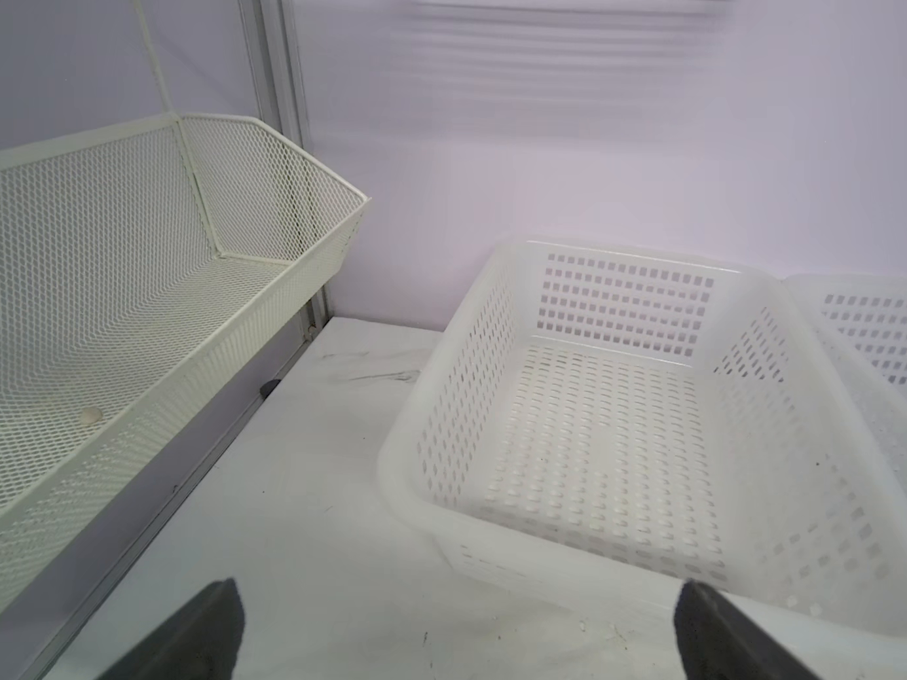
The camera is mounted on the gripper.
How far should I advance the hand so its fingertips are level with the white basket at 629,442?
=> 24.8 centimetres.
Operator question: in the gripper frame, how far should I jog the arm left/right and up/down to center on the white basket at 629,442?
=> Aligning the claw with the white basket at 629,442 in gripper coordinates takes 14.7 centimetres right and 14.4 centimetres down.
